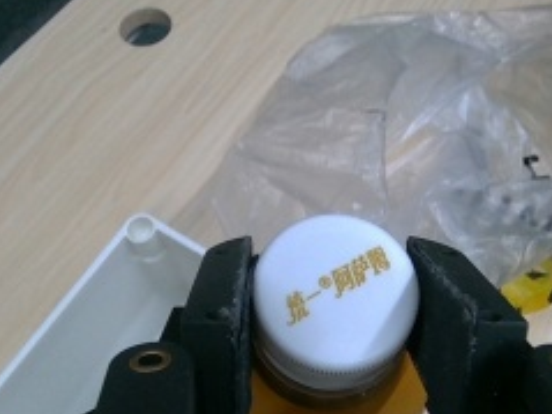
1. Am I right that the white printed cap is wider than 1.4 cm? Write 1 for yes and 0 for no.
1
2. Estimate how far from the lens the bottle is.
9.3 cm
